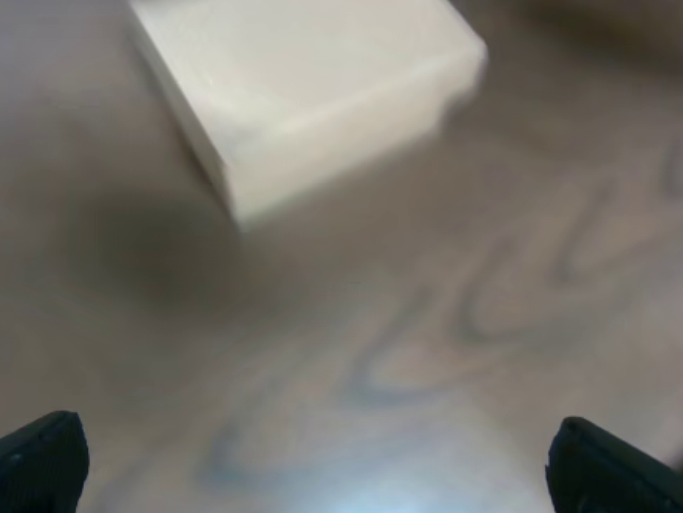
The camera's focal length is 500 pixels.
How far away does pixel 186,459 sit from the point where this was shot in centimeters? Answer: Approx. 33.3 centimetres.
is the camera less than 81 centimetres away from pixel 33,270
(Y/N) Answer: Y.
Let me know the depth of pixel 33,408. I need it in centimeters. Answer: Approx. 33.1 centimetres.
Less than 10 centimetres between the lens and pixel 524,490? (Y/N) Answer: N.
